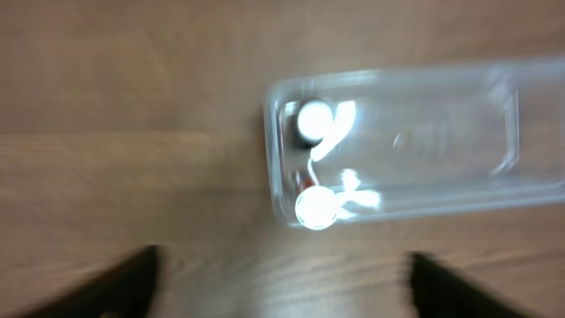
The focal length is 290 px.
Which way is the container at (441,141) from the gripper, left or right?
right
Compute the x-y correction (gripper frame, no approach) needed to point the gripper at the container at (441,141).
19.6 centimeters right and 6.3 centimeters down
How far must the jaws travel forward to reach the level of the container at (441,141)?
25.8 centimeters
